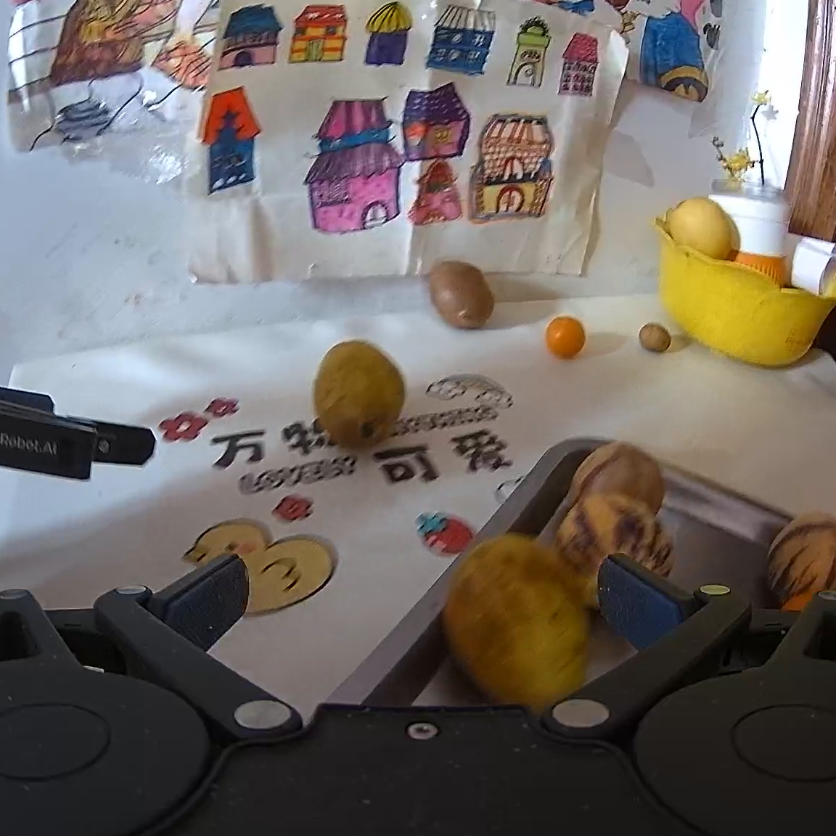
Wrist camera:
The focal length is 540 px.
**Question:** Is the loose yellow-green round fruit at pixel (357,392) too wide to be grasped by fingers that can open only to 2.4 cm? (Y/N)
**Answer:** Y.

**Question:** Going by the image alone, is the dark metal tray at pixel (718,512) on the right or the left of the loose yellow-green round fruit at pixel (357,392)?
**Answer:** right

